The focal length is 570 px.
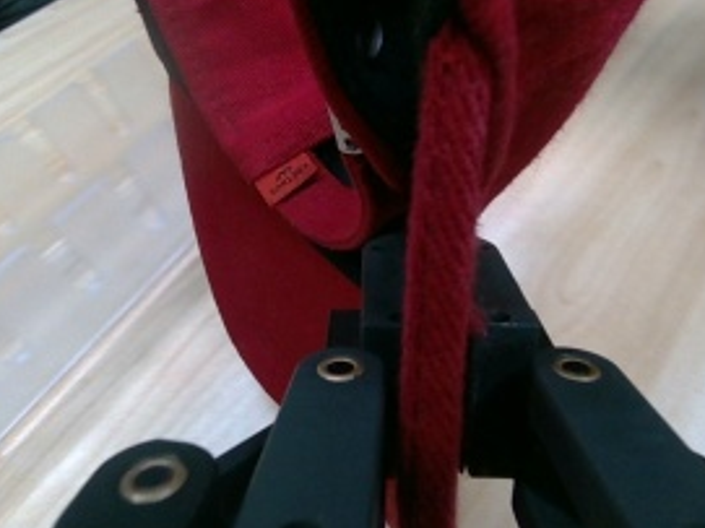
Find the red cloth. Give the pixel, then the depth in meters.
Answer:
(440, 326), 0.068 meters

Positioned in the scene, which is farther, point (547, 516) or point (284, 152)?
point (284, 152)

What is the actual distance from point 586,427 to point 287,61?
0.110 metres

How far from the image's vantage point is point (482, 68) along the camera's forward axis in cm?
6.1

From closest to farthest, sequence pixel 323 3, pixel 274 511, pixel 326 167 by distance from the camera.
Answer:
pixel 274 511 < pixel 323 3 < pixel 326 167

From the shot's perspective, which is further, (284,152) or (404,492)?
(284,152)

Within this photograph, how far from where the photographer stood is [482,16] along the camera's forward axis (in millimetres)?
58

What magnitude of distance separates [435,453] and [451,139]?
0.039 metres

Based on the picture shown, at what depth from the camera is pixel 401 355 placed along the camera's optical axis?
0.234ft

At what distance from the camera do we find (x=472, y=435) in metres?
0.078

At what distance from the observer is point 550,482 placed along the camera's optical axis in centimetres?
7.2

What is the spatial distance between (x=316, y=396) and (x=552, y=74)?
0.050 metres

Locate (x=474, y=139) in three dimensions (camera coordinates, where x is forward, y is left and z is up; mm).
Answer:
(63, -14, 14)

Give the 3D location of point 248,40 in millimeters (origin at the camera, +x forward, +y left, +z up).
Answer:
(135, 25, 54)

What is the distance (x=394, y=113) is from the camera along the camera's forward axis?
0.082 meters

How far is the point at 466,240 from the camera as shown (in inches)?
2.60

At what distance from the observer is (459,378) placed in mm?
70

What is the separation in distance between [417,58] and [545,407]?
1.73 inches
